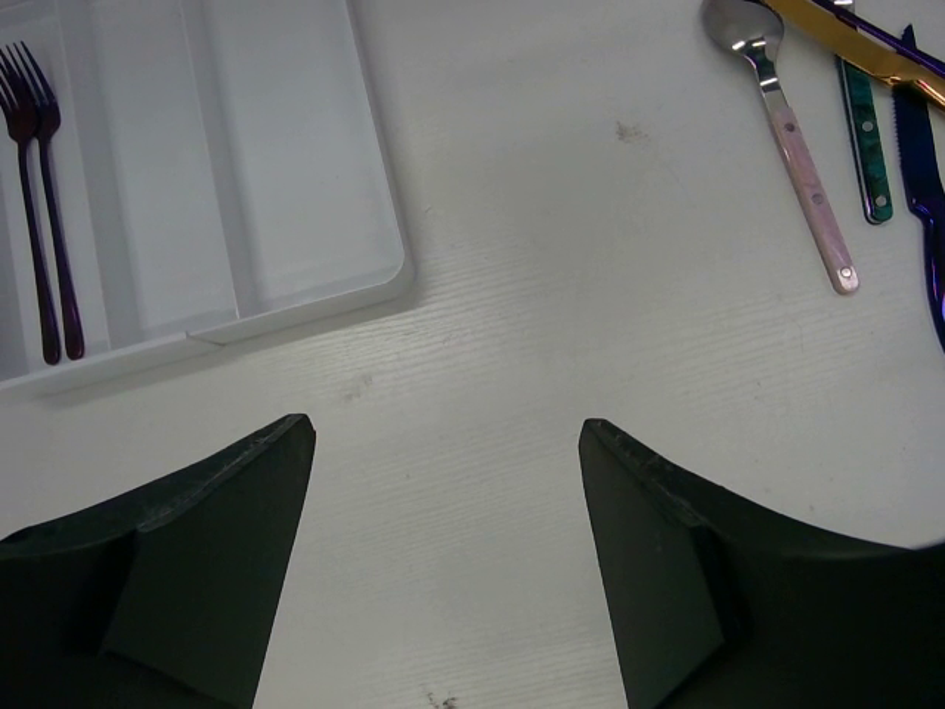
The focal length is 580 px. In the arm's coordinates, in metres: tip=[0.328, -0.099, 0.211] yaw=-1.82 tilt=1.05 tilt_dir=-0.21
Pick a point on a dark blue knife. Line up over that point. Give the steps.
Dark blue knife: at (913, 126)
Where the gripper would land: (481, 446)
Offset right in the picture ≈ 0.257 m
Offset up in the picture ≈ 0.186 m
Picture right, in the arm's axes = (cos(yaw), sin(yaw)) = (cos(-1.82), sin(-1.82)) = (-0.247, -0.969)
Picture up, in the arm's axes = (-sin(yaw), cos(yaw)) = (0.969, -0.247)
Move = offset right * picture right + offset up * picture up = 0.257 * (-0.247, -0.969) + 0.186 * (0.969, -0.247) = (0.117, -0.295) m
Target = tip + move = (0.328, -0.099) + (0.117, -0.295) = (0.445, -0.394) m
Length of the move = sqrt(0.117^2 + (-0.295)^2) = 0.317 m
Lined up to begin with (within 0.02 m)? 0.317 >= 0.02, so no
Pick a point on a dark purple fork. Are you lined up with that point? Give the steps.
Dark purple fork: at (45, 96)
Where the gripper would land: (481, 446)
Offset right in the picture ≈ -0.295 m
Offset up in the picture ≈ 0.234 m
Picture right, in the arm's axes = (cos(yaw), sin(yaw)) = (cos(-1.82), sin(-1.82)) = (-0.247, -0.969)
Picture up, in the arm's axes = (-sin(yaw), cos(yaw)) = (0.969, -0.247)
Move = offset right * picture right + offset up * picture up = -0.295 * (-0.247, -0.969) + 0.234 * (0.969, -0.247) = (0.300, 0.228) m
Target = tip + move = (0.328, -0.099) + (0.300, 0.228) = (0.628, 0.129) m
Length of the move = sqrt(0.300^2 + 0.228^2) = 0.377 m
Lined up (within 0.02 m)? 0.377 >= 0.02, so no
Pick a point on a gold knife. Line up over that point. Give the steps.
Gold knife: at (877, 59)
Where the gripper would land: (481, 446)
Offset right in the picture ≈ 0.235 m
Offset up in the picture ≈ 0.224 m
Picture right, in the arm's axes = (cos(yaw), sin(yaw)) = (cos(-1.82), sin(-1.82)) = (-0.247, -0.969)
Picture up, in the arm's axes = (-sin(yaw), cos(yaw)) = (0.969, -0.247)
Move = offset right * picture right + offset up * picture up = 0.235 * (-0.247, -0.969) + 0.224 * (0.969, -0.247) = (0.159, -0.283) m
Target = tip + move = (0.328, -0.099) + (0.159, -0.283) = (0.487, -0.382) m
Length of the move = sqrt(0.159^2 + (-0.283)^2) = 0.325 m
Lined up to begin with (within 0.02 m)? 0.325 >= 0.02, so no
